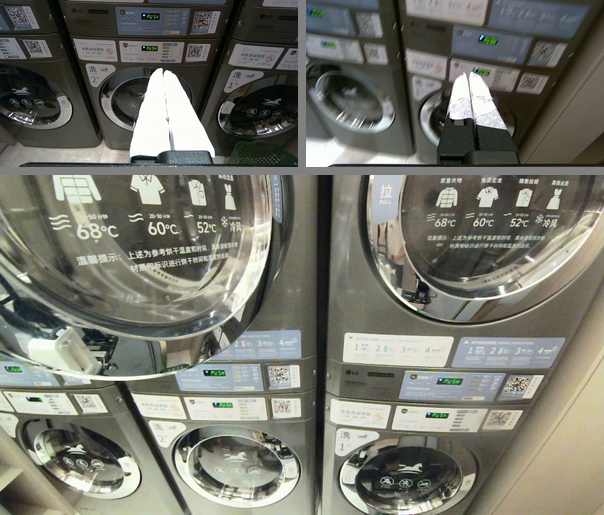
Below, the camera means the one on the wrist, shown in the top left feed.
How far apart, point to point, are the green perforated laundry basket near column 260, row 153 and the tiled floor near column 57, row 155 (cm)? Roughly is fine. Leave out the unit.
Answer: 152
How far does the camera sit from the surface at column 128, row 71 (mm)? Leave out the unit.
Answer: 762
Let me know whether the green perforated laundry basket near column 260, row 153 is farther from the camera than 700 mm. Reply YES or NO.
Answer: YES
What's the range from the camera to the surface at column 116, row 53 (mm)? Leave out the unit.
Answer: 693
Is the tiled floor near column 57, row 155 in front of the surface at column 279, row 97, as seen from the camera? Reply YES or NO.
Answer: NO
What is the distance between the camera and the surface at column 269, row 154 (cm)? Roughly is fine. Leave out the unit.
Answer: 102
